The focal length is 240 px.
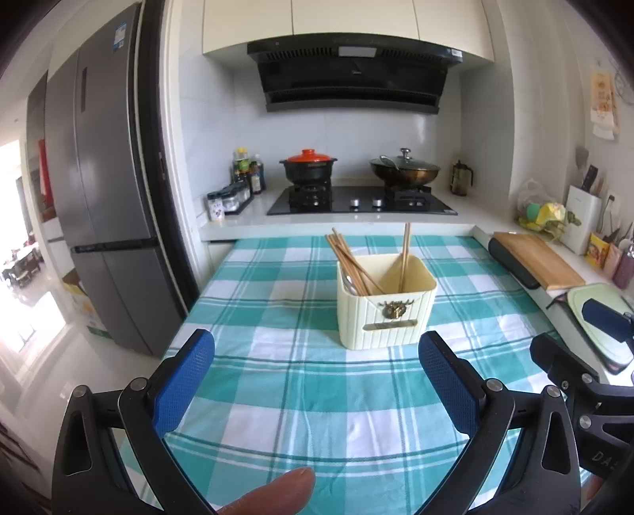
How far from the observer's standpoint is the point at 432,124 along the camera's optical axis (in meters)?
1.085

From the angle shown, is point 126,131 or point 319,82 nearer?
point 126,131

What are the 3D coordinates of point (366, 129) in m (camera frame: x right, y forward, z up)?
(0.272, 1.145, 0.706)

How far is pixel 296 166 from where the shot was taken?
94.8cm

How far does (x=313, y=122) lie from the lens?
1145mm

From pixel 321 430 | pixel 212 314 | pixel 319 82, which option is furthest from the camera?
pixel 319 82

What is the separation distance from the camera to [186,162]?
715 mm

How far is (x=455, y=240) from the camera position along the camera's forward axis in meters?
0.772

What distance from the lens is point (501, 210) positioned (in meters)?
0.841

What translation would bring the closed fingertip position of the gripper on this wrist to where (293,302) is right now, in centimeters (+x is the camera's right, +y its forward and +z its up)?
(-4.9, 41.9, -5.6)

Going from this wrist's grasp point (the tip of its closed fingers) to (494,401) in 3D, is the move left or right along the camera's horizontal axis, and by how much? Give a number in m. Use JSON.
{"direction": "right", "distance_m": 0.060}

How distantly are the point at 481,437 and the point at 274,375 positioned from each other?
381 millimetres

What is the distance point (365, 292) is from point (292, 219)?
489mm

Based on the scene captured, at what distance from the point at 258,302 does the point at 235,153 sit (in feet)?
3.104

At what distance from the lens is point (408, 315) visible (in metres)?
0.378

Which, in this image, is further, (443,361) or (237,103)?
(237,103)

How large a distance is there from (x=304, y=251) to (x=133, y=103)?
0.817m

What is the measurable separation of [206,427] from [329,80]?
4.181ft

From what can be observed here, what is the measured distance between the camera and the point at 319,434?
0.927ft

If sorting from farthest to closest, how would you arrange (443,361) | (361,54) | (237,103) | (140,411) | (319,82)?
(237,103) > (319,82) > (361,54) > (443,361) > (140,411)

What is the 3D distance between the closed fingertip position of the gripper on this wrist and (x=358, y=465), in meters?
0.261

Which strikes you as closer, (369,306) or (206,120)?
(369,306)

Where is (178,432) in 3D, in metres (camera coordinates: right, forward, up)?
(-0.212, 0.267, -0.264)

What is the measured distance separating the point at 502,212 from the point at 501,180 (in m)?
0.143

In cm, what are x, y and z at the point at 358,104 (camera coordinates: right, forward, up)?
(21.1, 101.2, 77.5)

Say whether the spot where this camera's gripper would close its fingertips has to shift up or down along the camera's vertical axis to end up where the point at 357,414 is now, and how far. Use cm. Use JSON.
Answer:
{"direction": "down", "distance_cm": 19.0}

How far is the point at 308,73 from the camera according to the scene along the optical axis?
87.3 centimetres
